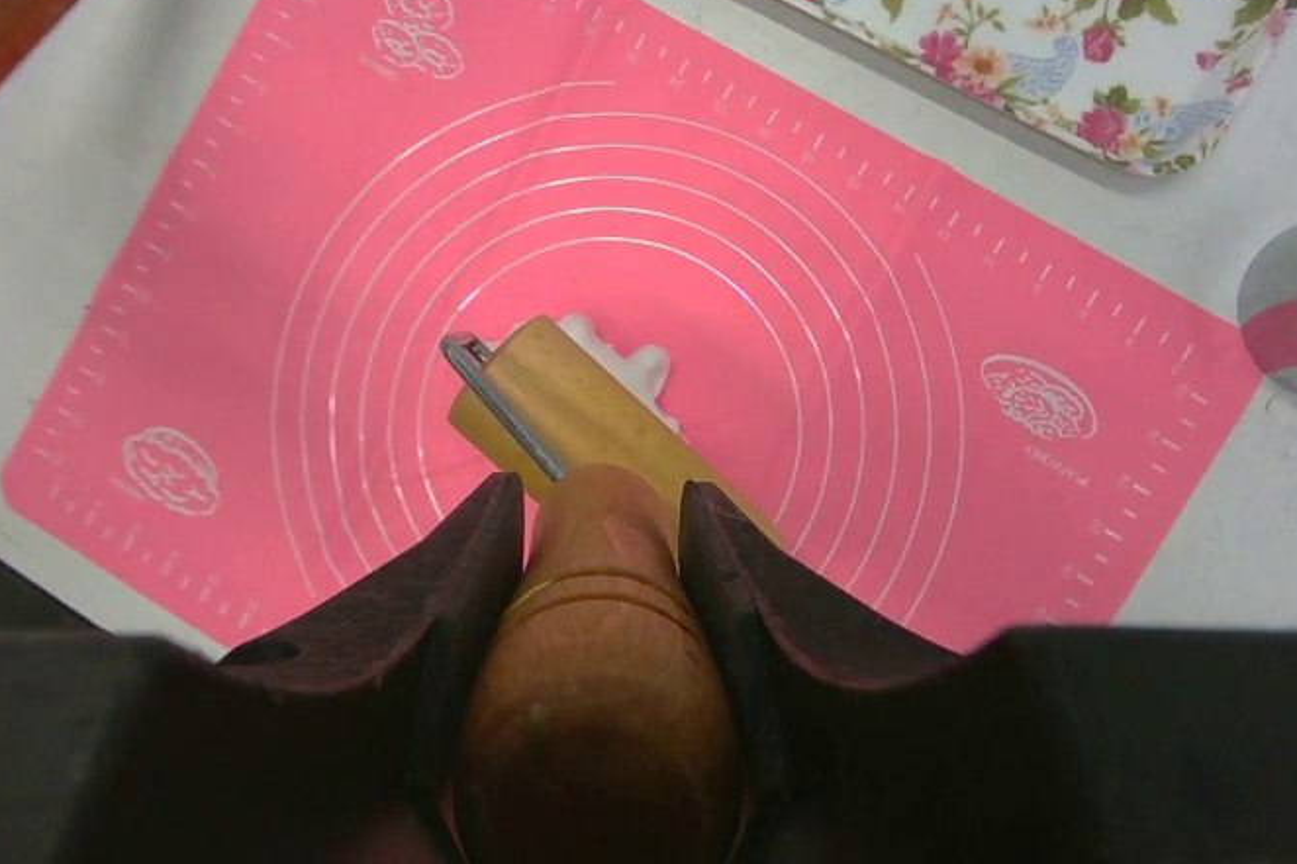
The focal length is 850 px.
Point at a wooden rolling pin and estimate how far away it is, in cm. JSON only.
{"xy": [596, 761], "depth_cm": 7.9}
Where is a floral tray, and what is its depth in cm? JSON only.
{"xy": [1104, 26], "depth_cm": 30.2}
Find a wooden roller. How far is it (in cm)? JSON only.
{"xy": [596, 424], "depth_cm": 21.6}
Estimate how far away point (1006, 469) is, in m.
0.310
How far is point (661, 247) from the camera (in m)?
0.320
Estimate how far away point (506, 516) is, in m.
0.123
